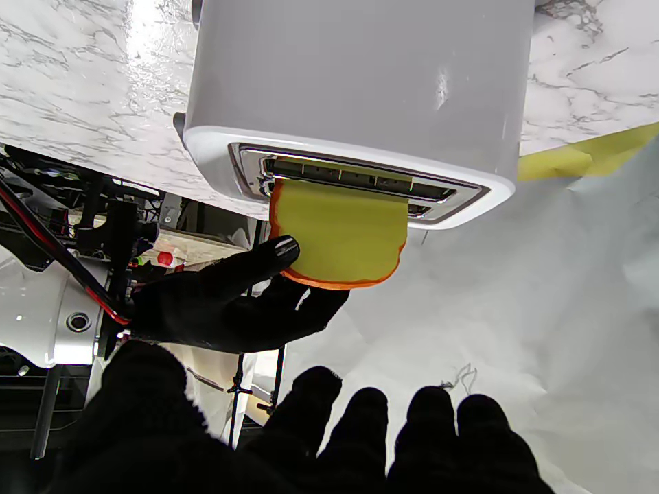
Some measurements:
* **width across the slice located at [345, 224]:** 96 mm.
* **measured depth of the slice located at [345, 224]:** 271 mm.
